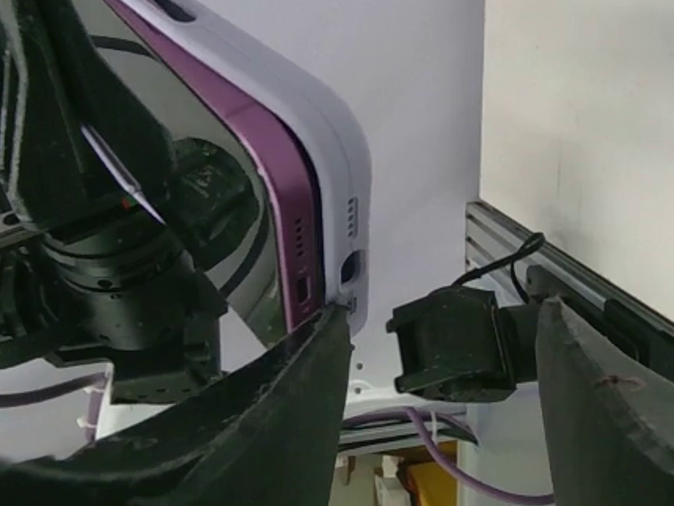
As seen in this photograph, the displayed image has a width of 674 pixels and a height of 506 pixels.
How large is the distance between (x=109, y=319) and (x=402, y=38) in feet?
1.71

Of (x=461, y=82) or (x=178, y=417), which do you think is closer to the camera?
(x=178, y=417)

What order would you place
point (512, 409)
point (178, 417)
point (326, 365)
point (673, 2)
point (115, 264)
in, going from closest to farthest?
point (178, 417)
point (326, 365)
point (115, 264)
point (673, 2)
point (512, 409)

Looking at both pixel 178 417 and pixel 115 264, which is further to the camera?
pixel 115 264

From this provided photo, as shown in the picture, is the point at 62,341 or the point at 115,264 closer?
the point at 115,264

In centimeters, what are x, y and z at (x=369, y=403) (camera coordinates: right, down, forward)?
(2.7, 11.5, 52.6)

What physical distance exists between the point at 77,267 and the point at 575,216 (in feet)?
1.22

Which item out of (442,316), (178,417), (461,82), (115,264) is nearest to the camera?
(178,417)

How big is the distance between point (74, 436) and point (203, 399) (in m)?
0.81

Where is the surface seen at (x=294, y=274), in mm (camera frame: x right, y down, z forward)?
(-8, 4, 139)

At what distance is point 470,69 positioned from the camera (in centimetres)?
76.3

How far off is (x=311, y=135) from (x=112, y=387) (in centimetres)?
29.5

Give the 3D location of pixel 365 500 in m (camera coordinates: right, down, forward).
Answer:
(0.169, 1.343, 3.744)

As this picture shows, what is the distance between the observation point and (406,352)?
1.669 feet

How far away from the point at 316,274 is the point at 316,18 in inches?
25.36

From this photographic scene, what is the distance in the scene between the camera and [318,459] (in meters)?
0.11

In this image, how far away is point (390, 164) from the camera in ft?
2.60

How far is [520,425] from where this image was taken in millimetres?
683

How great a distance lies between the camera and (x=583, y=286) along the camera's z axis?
51.7cm

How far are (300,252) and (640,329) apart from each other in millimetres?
373

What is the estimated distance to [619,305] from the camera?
0.46 metres

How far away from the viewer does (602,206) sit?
1.582 feet

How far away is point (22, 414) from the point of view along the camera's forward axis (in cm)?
81.8
